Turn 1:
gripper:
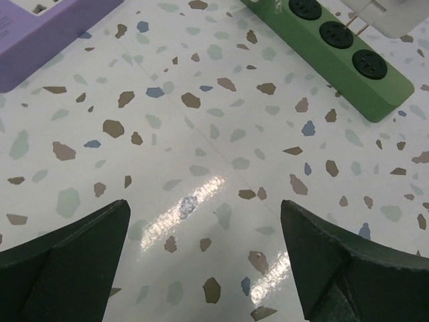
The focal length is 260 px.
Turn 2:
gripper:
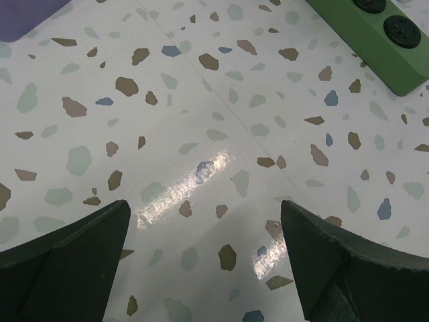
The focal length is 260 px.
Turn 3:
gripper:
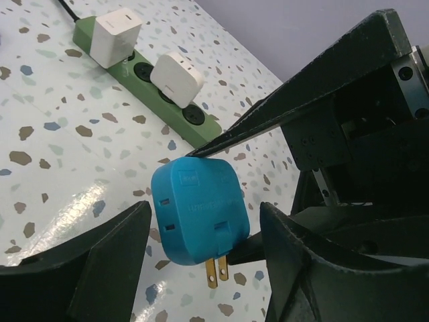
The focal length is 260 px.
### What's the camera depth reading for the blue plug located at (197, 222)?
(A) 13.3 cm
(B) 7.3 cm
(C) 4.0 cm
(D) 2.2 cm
(A) 13.3 cm

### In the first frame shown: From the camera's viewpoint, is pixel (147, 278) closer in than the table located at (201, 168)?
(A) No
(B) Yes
(B) Yes

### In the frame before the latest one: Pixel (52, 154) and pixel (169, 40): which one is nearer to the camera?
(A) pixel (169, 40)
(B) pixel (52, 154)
(B) pixel (52, 154)

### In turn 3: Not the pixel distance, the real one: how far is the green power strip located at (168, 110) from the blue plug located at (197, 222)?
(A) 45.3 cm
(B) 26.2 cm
(B) 26.2 cm

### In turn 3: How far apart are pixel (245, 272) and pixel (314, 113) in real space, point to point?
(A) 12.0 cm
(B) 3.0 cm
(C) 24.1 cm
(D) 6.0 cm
(C) 24.1 cm

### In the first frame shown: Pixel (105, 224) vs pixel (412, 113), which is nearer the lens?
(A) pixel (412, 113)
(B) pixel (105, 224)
(B) pixel (105, 224)

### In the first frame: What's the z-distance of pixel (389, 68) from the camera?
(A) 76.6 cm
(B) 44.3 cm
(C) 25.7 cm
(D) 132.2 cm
(C) 25.7 cm

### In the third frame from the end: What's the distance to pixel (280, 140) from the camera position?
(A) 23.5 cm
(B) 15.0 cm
(A) 23.5 cm

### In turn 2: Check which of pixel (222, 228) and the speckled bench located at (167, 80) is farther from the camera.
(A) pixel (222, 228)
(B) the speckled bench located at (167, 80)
(B) the speckled bench located at (167, 80)

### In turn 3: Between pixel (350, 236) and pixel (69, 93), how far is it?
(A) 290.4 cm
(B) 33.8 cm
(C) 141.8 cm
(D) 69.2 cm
(B) 33.8 cm

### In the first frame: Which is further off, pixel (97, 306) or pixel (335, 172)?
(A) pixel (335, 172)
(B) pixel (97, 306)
(A) pixel (335, 172)

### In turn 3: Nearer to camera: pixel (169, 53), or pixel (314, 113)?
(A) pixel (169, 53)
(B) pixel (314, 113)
(B) pixel (314, 113)

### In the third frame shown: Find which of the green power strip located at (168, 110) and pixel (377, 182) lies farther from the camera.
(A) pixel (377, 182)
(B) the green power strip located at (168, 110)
(B) the green power strip located at (168, 110)

